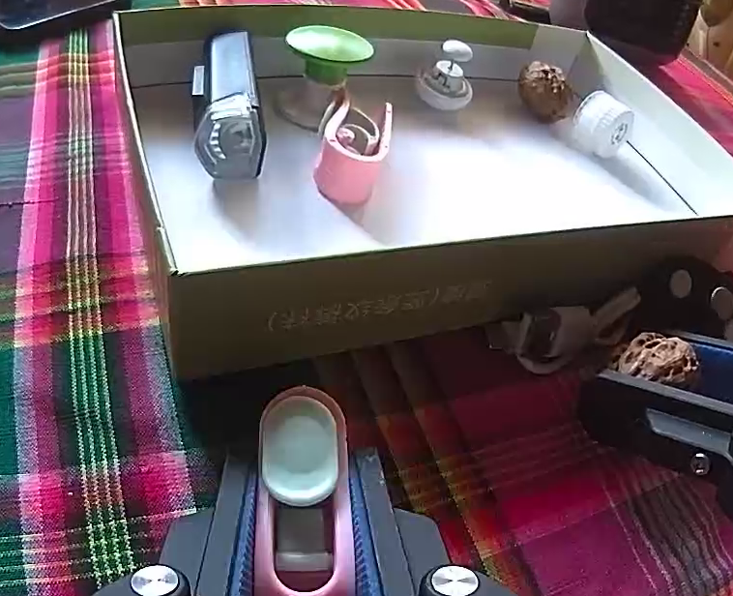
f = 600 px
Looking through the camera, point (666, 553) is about 13.4 centimeters away.
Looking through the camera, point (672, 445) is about 11.9 centimeters away.
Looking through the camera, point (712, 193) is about 23.9 centimeters away.
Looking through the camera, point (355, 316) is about 14.0 centimeters away.
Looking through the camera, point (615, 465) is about 15.0 centimeters away.
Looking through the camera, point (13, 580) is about 9.6 centimeters away.
